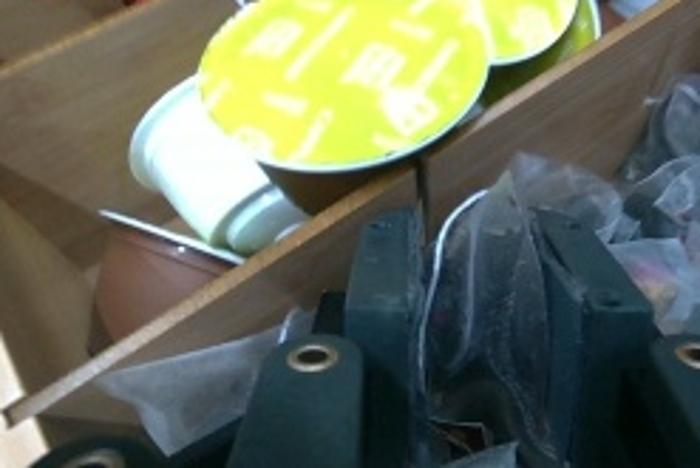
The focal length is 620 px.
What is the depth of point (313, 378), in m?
0.065
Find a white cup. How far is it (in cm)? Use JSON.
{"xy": [188, 163], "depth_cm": 13.6}
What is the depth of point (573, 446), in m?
0.077
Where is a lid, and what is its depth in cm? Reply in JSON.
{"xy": [344, 69], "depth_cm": 10.7}
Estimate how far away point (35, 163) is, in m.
0.136
